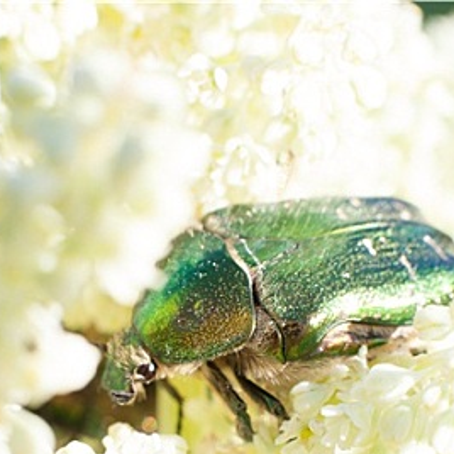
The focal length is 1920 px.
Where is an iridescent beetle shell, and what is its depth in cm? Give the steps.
Location: (282, 293)
Endpoints: (105, 354), (448, 239)
Span in pixels = sqrt((448 - 105)^2 + (354 - 239)^2) = 362 px
True span ≈ 1.7 cm
Distance = focal length * true span / span in pixels = 1920 * 1.7 / 362 = 9.0 cm
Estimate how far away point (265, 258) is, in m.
0.091
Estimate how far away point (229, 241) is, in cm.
9.0
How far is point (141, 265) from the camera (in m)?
0.068
